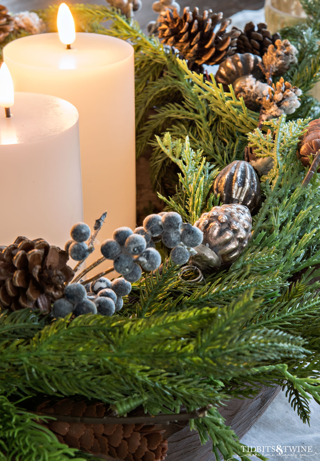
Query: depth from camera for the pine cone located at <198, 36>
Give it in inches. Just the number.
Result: 21.7
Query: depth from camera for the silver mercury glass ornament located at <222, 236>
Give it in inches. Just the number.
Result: 15.1
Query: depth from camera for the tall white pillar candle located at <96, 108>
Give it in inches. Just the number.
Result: 18.8
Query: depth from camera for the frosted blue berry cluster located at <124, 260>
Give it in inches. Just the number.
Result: 12.8
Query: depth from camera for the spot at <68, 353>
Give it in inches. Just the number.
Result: 12.2
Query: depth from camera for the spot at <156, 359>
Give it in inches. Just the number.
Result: 12.1
